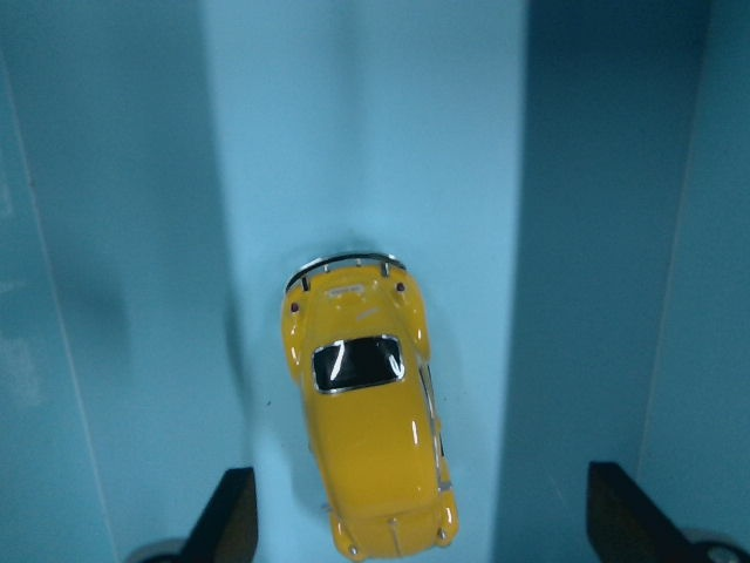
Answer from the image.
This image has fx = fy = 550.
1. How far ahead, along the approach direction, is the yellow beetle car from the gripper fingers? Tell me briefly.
Estimated 14 millimeters.
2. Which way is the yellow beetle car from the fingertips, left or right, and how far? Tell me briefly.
My estimate is 19 millimeters left.
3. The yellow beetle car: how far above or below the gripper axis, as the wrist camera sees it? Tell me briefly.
Move 46 millimeters up.
